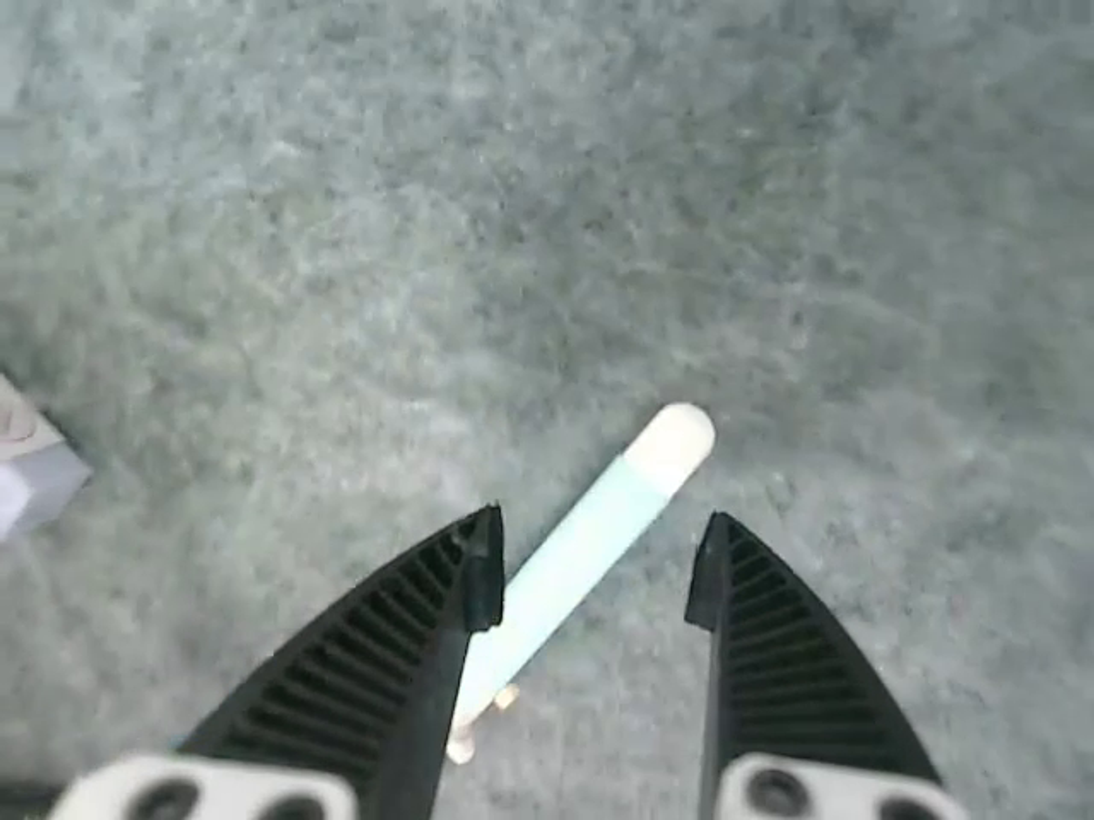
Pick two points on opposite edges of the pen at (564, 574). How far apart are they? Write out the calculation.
Physical span ≈ 1.3 cm
Edges: (535, 551), (589, 594)
Apparent span = √((589 - 535)² + (594 - 551)²) = 69 px
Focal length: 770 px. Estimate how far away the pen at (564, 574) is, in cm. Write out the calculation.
Distance = focal length · physical span / apparent span = 770 · 1.3 / 69 = 14.5 cm
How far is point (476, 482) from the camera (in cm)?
15.1
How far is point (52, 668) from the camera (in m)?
0.177
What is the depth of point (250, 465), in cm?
15.9
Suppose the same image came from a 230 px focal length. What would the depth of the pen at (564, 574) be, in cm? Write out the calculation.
Distance = focal length · physical span / apparent span = 230 · 1.3 / 69 = 4.3 cm
